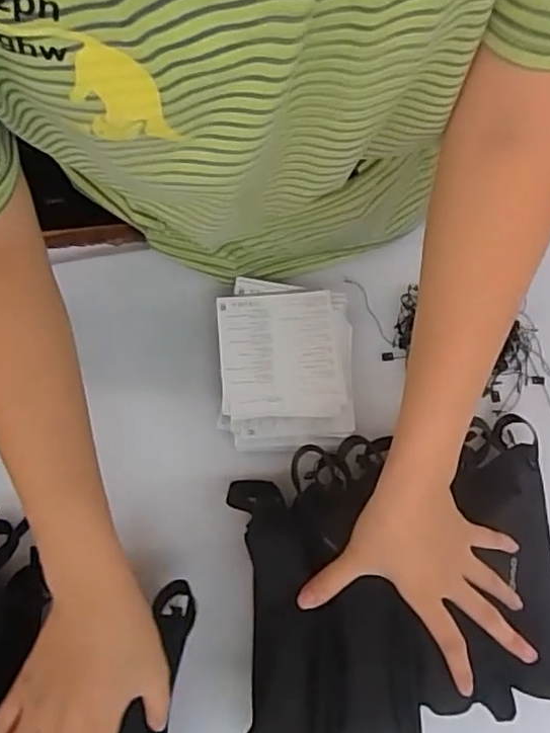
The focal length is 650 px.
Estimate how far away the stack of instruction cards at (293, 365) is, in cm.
57.2
